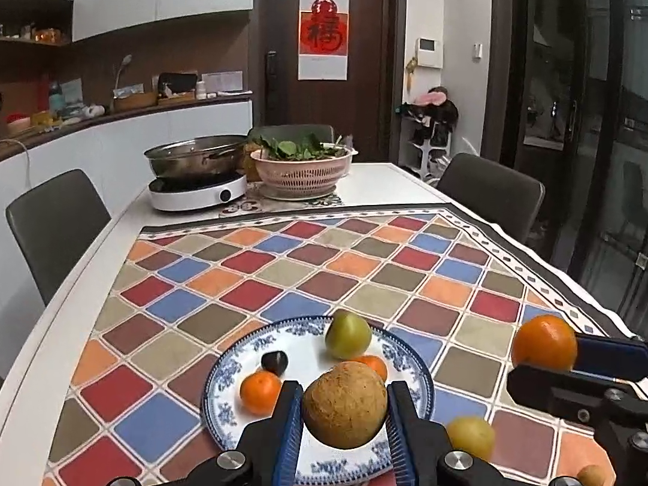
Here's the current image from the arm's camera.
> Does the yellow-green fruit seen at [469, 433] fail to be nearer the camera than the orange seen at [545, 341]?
yes
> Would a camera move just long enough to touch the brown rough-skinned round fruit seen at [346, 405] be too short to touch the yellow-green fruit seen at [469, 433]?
yes
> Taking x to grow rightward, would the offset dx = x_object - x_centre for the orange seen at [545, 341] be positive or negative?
positive
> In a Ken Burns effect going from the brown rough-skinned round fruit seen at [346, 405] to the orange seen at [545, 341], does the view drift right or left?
right
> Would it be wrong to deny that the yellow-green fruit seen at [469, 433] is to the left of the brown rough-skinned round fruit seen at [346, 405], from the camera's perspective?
no
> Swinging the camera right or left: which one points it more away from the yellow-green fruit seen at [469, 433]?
left
